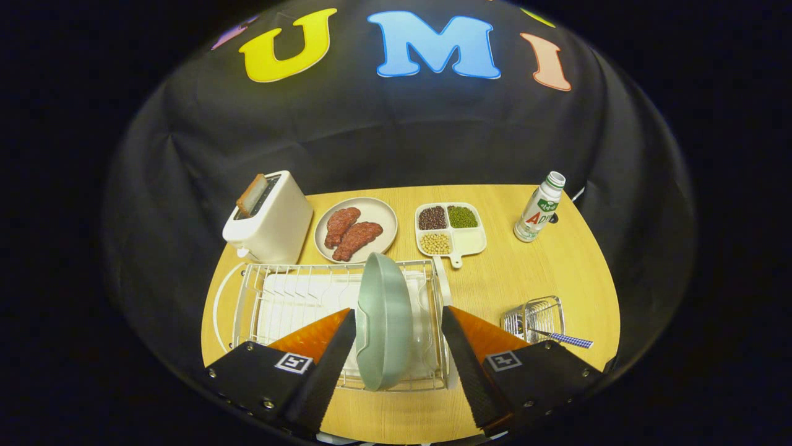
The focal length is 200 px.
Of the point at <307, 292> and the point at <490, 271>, the point at <490, 271> is lower.
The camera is 37 cm above the table.
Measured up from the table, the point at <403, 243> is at 0 cm.
